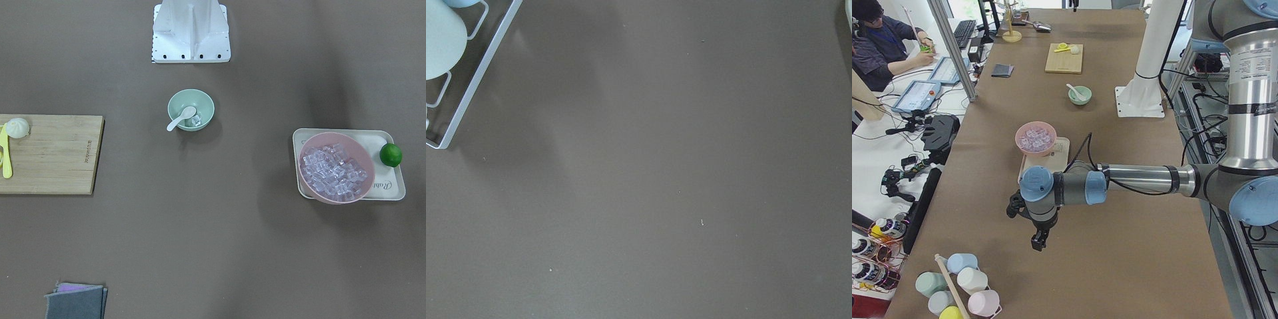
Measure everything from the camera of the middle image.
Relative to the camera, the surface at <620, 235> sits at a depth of 36.4 cm.
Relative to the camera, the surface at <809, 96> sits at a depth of 35.0 cm.
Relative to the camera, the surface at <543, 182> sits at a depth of 36.3 cm.
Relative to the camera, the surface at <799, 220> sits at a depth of 35.7 cm.
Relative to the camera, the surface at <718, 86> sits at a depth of 35.2 cm.
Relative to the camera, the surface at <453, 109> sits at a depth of 36.0 cm.
